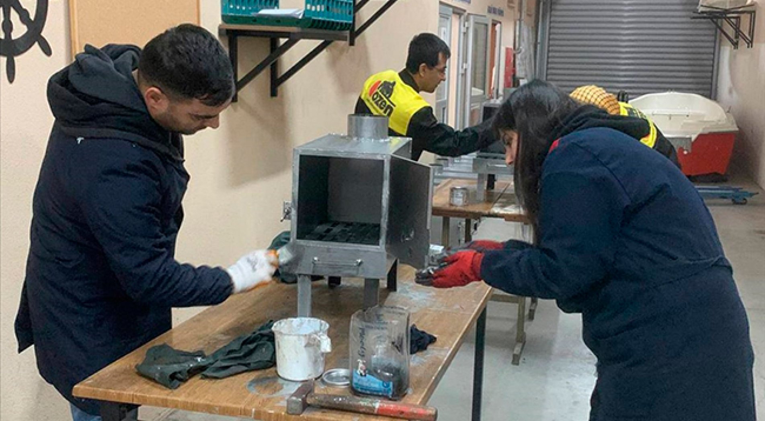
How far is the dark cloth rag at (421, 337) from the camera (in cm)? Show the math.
Edges: (413, 324), (413, 354)
Real size ≈ 6.5 cm
Size in the image = 354 - 324 = 30 px
Focal length ≈ 780 px
Distance from the camera = focal length * real size / size in the image = 780 * 6.5 / 30 = 169.0 cm
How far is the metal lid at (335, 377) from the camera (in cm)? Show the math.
Edges: (321, 377), (349, 377)
Real size ≈ 5.5 cm
Size in the image = 349 - 321 = 28 px
Distance from the camera = focal length * real size / size in the image = 780 * 5.5 / 28 = 153.2 cm
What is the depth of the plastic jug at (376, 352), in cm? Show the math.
Edges: (380, 305), (378, 397)
Real size ≈ 17.3 cm
Size in the image = sqrt((380 - 378)^2 + (397 - 305)^2) = 92 px
Distance from the camera = focal length * real size / size in the image = 780 * 17.3 / 92 = 146.7 cm
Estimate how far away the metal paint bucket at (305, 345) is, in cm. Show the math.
Edges: (301, 317), (301, 381)
Real size ≈ 12.4 cm
Size in the image = 381 - 317 = 64 px
Distance from the camera = focal length * real size / size in the image = 780 * 12.4 / 64 = 151.1 cm
